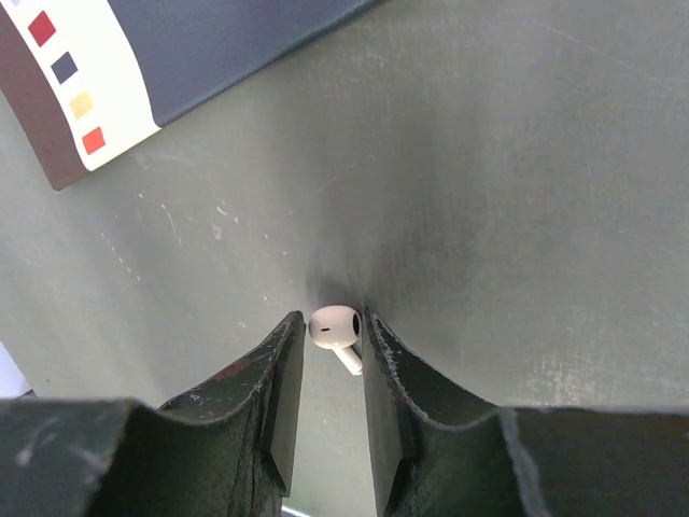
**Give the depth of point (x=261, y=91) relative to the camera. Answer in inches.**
5.0 inches.

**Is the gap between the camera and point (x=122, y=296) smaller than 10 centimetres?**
No.

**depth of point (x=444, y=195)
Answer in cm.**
The depth is 11.7 centimetres.

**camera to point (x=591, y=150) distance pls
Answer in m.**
Somewhere near 0.097 metres.

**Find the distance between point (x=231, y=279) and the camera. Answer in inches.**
Around 6.9 inches.

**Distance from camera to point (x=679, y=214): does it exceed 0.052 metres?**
Yes.

